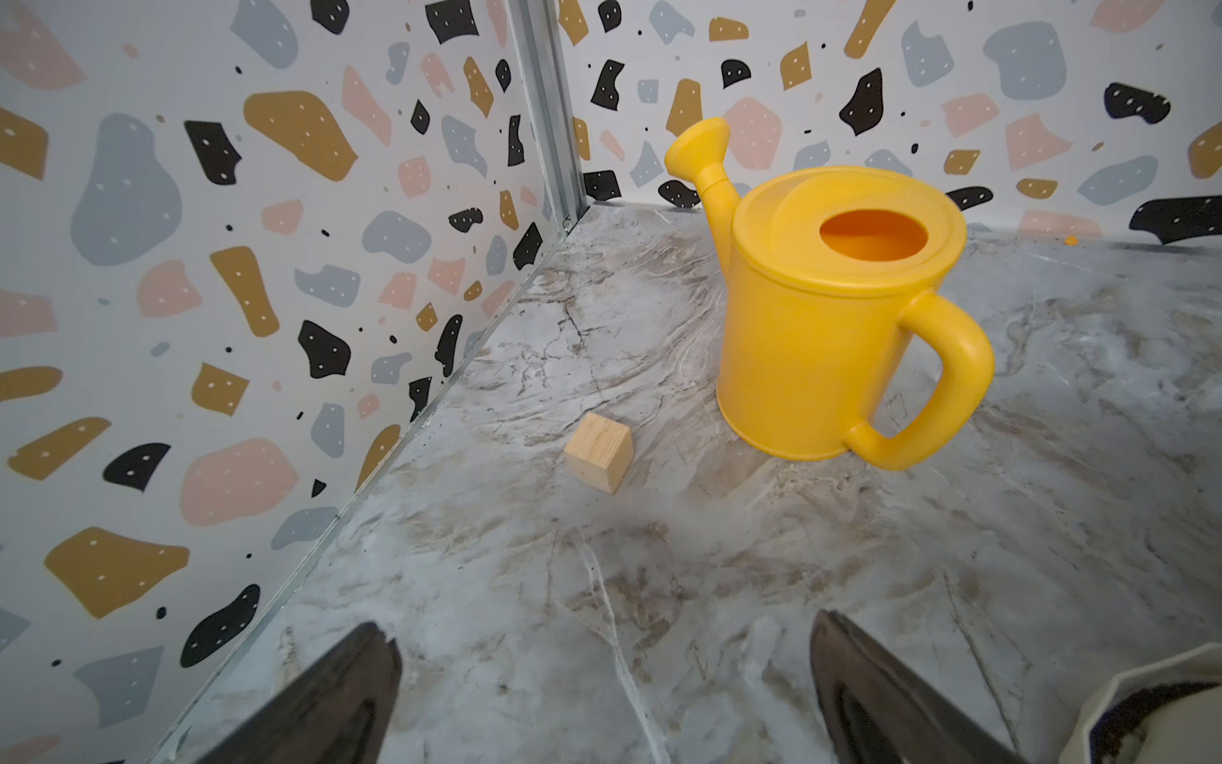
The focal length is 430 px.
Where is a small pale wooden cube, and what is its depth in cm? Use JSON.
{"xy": [600, 447], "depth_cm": 24.7}
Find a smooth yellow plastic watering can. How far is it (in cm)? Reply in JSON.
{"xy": [816, 229], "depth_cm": 19.1}
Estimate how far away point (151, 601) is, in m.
0.24
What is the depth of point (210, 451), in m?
0.25
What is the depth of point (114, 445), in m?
0.22
